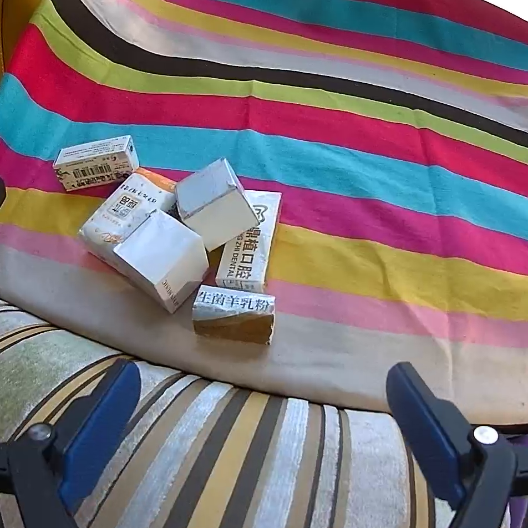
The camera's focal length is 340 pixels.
Input: If the robot picked up the striped cushion at (242,514) and carried it over to the small white box at (214,206), would it move up or down in the image?
(1) down
(2) up
Output: 2
Input: Does the width of the small white box at (214,206) fall short of 2 cm?
(1) No
(2) Yes
Output: 1
Input: compared to the striped cushion at (242,514), is the small white box at (214,206) closer to or farther from the camera?
(1) farther
(2) closer
Output: 1
